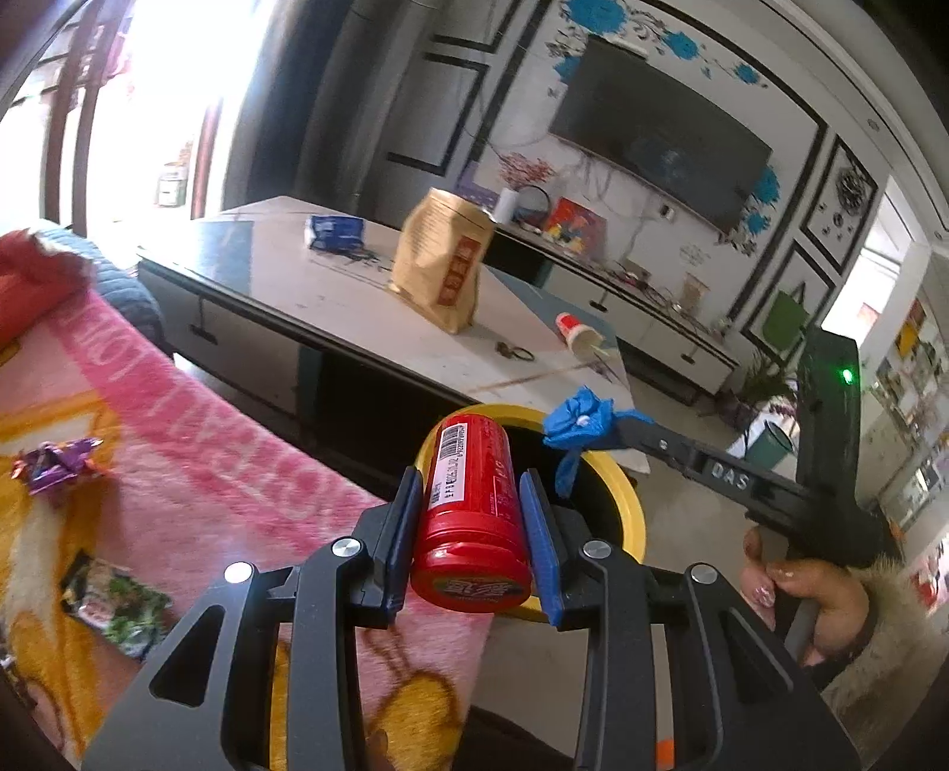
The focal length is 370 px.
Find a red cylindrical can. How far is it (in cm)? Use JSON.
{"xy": [473, 563], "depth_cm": 8.2}
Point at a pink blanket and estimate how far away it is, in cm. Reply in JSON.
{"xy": [202, 491], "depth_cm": 18.3}
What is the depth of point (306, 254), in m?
0.79
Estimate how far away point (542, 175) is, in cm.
182.4
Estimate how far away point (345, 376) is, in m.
0.62
